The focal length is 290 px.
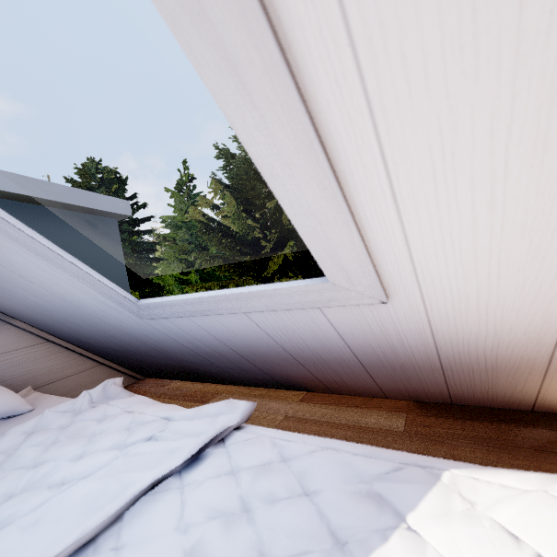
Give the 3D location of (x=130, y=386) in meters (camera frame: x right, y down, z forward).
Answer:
(-0.95, 0.70, 1.93)

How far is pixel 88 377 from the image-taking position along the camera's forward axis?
1.77 metres

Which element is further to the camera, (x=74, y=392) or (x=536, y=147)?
(x=74, y=392)

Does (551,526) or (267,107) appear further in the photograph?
(551,526)

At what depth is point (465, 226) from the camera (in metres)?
0.43

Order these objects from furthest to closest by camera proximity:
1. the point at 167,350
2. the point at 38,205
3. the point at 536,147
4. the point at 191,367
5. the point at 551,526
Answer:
the point at 38,205
the point at 191,367
the point at 167,350
the point at 551,526
the point at 536,147

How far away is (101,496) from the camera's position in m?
0.54

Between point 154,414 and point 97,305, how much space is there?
0.48 metres

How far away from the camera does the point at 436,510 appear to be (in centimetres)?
42

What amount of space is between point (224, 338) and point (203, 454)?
0.45 metres

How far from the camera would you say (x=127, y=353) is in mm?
1570

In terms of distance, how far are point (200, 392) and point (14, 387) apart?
0.89m

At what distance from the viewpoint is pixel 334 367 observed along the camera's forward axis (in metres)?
1.06

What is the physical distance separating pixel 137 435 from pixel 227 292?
412 mm

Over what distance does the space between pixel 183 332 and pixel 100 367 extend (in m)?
1.08

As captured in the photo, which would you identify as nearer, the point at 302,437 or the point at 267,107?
the point at 267,107

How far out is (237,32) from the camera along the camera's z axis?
29 cm

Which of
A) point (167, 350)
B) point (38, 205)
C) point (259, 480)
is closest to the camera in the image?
point (259, 480)

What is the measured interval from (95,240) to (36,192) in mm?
409

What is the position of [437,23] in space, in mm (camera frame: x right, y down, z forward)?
(144, -229, 262)

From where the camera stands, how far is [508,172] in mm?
354

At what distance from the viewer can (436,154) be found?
14.0 inches

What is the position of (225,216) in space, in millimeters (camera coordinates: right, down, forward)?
(-1413, -1647, 7910)
